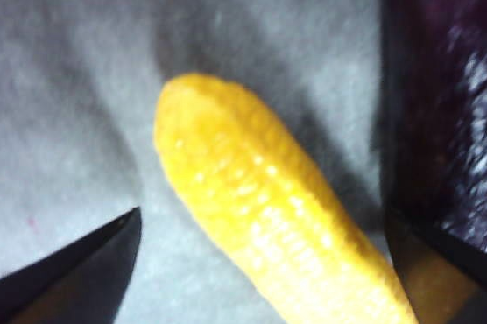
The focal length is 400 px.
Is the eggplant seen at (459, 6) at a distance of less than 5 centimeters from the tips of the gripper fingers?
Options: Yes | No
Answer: No
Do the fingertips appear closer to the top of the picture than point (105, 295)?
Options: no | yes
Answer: yes
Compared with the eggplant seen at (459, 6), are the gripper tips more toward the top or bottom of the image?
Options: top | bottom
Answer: bottom
